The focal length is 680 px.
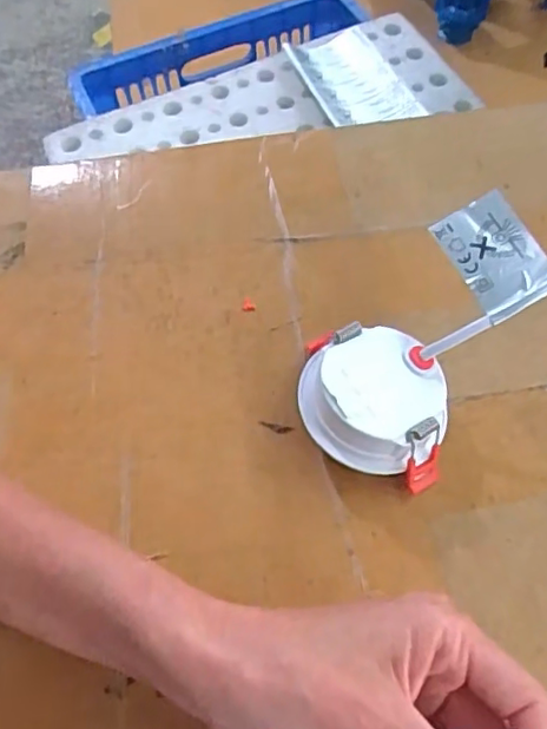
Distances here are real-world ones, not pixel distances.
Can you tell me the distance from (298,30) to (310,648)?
1.090 metres

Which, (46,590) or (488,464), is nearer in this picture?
(46,590)

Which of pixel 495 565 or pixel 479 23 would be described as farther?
pixel 479 23

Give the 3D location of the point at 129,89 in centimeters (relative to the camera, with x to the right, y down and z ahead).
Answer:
(-22.7, -43.5, 104.7)

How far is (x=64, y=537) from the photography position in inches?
10.50

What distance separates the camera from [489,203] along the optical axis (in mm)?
318

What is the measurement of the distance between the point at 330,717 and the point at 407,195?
0.276 m

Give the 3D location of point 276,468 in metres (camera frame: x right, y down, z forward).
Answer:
(0.002, 0.048, 0.335)

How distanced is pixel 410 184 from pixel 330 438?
17.3 cm

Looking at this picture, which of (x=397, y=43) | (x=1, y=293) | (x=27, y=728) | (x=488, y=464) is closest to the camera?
(x=27, y=728)

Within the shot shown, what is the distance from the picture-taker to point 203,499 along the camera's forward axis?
33.0 centimetres

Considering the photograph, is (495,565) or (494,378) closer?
(495,565)

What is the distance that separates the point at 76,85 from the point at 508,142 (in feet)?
2.721

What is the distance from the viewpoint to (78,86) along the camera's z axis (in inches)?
40.62

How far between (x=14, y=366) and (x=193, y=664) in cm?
18.7

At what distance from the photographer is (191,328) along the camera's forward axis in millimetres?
367

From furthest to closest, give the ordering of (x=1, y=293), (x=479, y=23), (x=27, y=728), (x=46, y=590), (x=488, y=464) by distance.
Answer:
(x=479, y=23), (x=1, y=293), (x=488, y=464), (x=27, y=728), (x=46, y=590)

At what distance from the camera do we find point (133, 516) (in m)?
0.327

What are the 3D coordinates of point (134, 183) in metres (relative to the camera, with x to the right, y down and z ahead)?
(-0.084, -0.111, 0.412)

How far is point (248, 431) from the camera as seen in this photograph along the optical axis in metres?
0.343

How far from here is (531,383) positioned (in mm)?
343

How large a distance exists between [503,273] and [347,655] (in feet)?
0.577

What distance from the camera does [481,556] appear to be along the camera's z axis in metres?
0.311
